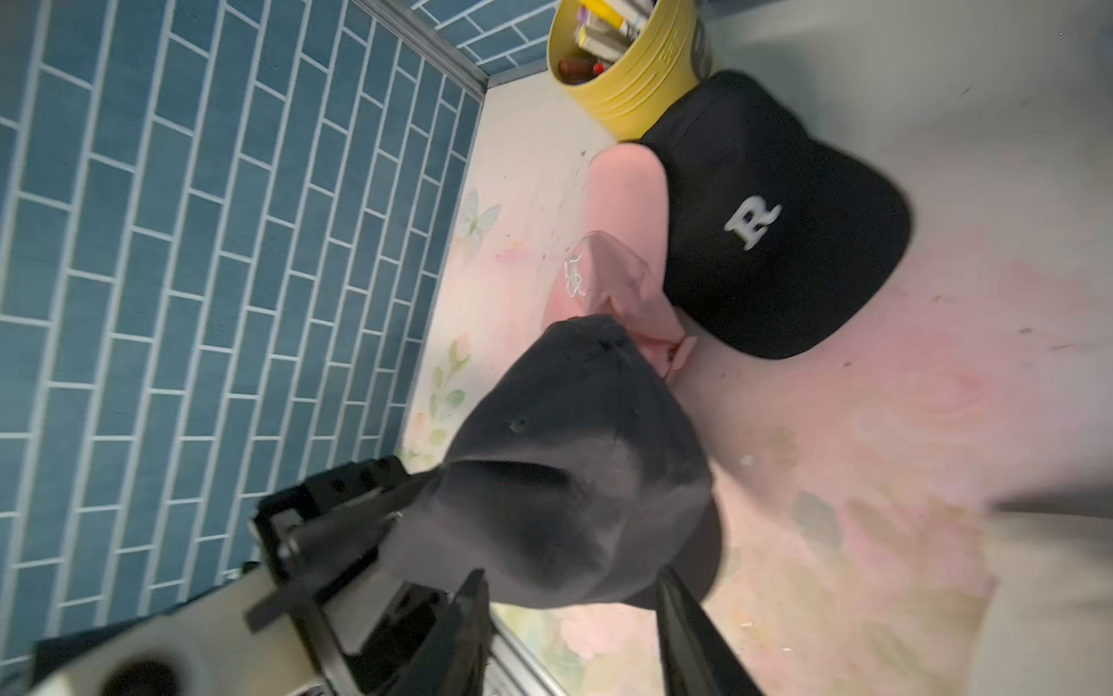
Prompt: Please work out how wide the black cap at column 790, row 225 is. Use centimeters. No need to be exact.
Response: 22

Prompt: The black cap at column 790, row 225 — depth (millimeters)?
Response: 316

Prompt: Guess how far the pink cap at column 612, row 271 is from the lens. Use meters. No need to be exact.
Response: 0.33

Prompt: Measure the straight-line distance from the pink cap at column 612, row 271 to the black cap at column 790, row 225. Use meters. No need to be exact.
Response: 0.15

